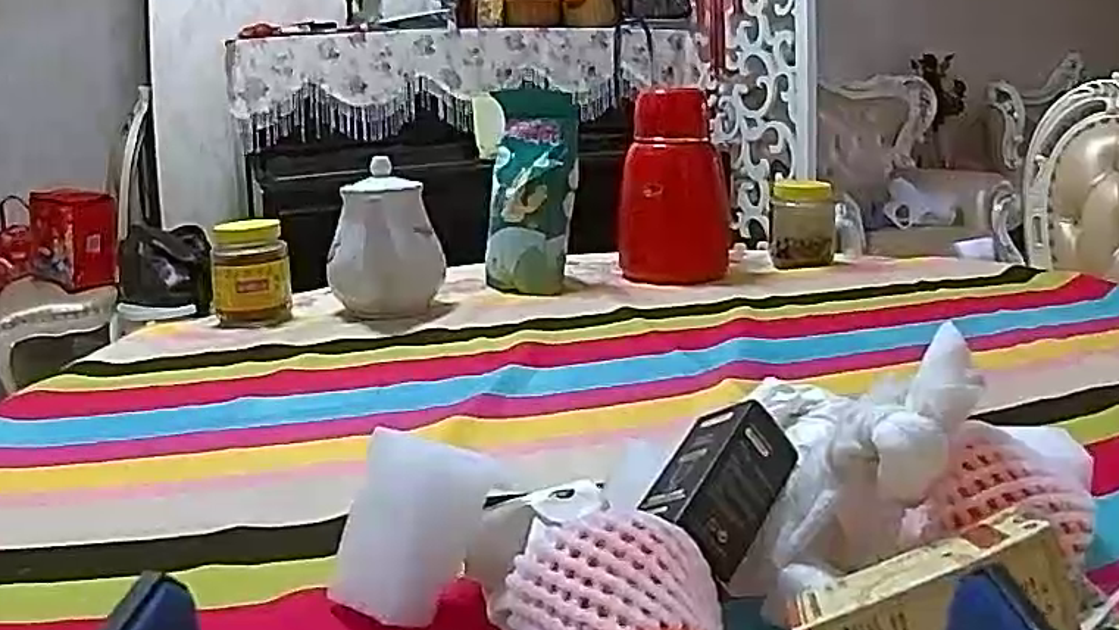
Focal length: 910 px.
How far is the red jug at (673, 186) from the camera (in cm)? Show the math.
Real size ≈ 12.3 cm
Edge pixels: (622, 186), (724, 186)
Size in the image = 724 - 622 = 102 px
Distance = focal length * real size / size in the image = 910 * 12.3 / 102 = 109.7 cm
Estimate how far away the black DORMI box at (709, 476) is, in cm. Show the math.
Real size ≈ 5.0 cm
Edge pixels: (675, 453), (767, 515)
Size in the image = sqrt((767 - 675)^2 + (515 - 453)^2) = 111 px
Distance = focal length * real size / size in the image = 910 * 5.0 / 111 = 41.0 cm
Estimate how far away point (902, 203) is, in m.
3.316
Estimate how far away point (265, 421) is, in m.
0.658
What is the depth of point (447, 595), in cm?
42.0
